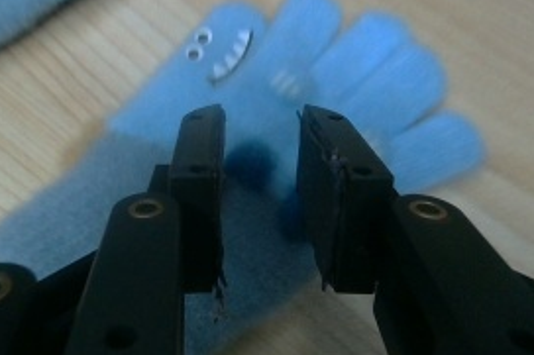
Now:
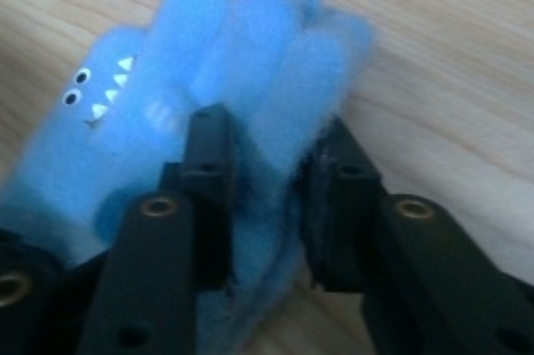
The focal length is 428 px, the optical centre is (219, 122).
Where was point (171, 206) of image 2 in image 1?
on the gripper
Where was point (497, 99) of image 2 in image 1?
out of view
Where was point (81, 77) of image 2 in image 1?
moved
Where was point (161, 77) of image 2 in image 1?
moved
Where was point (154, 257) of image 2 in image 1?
on the gripper
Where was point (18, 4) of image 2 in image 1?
out of view
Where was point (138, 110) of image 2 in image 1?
moved
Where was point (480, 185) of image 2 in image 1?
out of view
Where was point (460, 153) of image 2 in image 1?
out of view
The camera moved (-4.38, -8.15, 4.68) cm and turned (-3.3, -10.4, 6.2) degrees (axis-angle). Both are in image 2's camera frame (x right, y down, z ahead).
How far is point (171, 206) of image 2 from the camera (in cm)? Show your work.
In image 1: it moves with the camera, so can't triangulate
Depth by eye ≈ 6.6 cm
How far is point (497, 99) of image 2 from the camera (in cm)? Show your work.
In image 1: out of view, so can't triangulate
Depth by eye ≈ 11.1 cm
